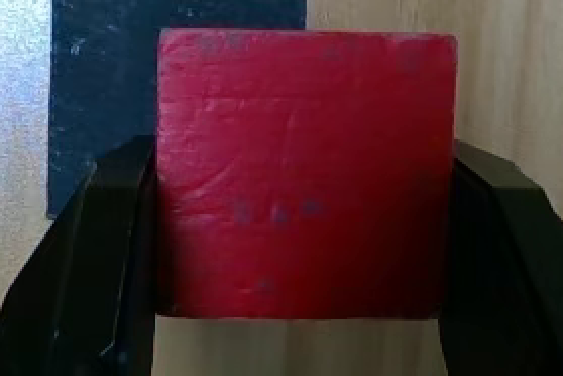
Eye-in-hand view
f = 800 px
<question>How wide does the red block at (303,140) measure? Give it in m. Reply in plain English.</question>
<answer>Edge to edge, the red block at (303,140) spans 0.043 m.</answer>
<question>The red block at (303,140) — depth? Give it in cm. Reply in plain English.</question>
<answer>The red block at (303,140) has a depth from the camera of 11.6 cm.</answer>
